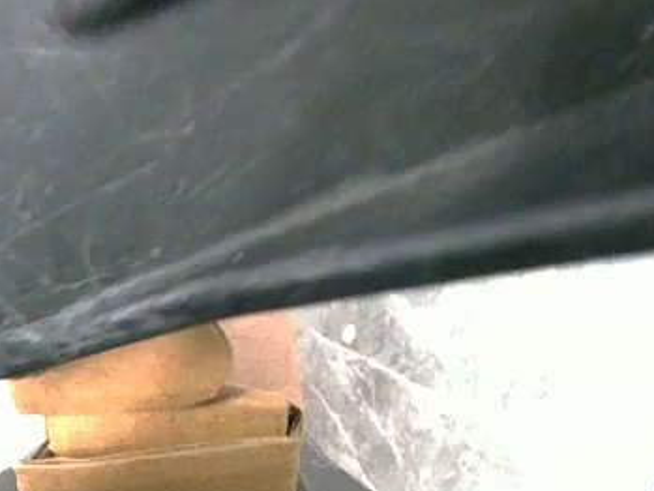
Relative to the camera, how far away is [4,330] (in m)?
0.06

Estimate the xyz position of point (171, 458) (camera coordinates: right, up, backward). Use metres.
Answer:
(-0.016, -0.022, -0.073)

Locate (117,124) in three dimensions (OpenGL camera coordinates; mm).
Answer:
(-14, 8, -50)

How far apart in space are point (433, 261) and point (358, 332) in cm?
28.5

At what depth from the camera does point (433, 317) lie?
325mm

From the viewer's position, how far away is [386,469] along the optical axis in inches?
11.96

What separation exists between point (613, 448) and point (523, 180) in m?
0.29

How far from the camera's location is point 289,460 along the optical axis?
7.8 cm

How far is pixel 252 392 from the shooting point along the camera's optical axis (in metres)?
0.08

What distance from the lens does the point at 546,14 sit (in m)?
0.04

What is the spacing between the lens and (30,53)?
49 millimetres

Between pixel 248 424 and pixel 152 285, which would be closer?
pixel 152 285

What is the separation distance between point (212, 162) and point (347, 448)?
0.28 m

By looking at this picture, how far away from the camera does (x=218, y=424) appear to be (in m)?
0.08

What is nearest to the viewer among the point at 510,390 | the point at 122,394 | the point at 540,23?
the point at 540,23

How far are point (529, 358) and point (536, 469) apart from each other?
0.04 metres

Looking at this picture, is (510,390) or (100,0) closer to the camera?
(100,0)

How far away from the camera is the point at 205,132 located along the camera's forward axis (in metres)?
0.05

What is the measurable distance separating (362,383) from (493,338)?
58 millimetres

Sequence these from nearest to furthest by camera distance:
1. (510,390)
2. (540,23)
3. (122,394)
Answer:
(540,23)
(122,394)
(510,390)

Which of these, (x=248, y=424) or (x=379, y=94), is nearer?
(x=379, y=94)

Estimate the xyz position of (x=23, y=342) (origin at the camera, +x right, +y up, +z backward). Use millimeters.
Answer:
(-25, -8, -57)
